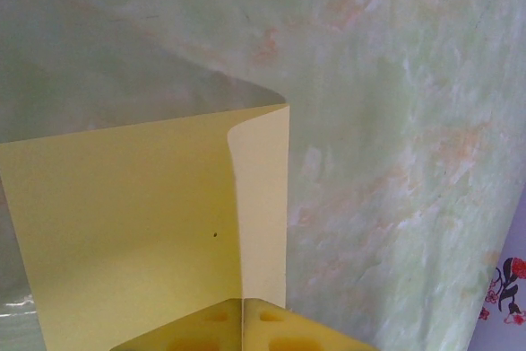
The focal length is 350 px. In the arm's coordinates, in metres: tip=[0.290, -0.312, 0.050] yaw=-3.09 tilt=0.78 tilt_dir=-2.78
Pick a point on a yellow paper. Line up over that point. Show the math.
Yellow paper: pixel (128, 216)
Where the gripper would land: (176, 252)
Gap right in the image ≈ -0.016 m
Gap up in the image ≈ 0.017 m
Image right, in the arm's axes = (cos(yaw), sin(yaw)) = (cos(-3.09), sin(-3.09)) = (-0.999, -0.052)
Image up, in the arm's axes = (-sin(yaw), cos(yaw)) = (0.052, -0.999)
Move = gap right * image right + gap up * image up = -0.016 * (-0.999, -0.052) + 0.017 * (0.052, -0.999) = (0.017, -0.016) m
Target = tip + move = (0.290, -0.312) + (0.017, -0.016) = (0.307, -0.328) m
Length of the move = sqrt(0.017^2 + (-0.016)^2) = 0.023 m
Already lined up (within 0.02 m)? 0.023 >= 0.02, so no
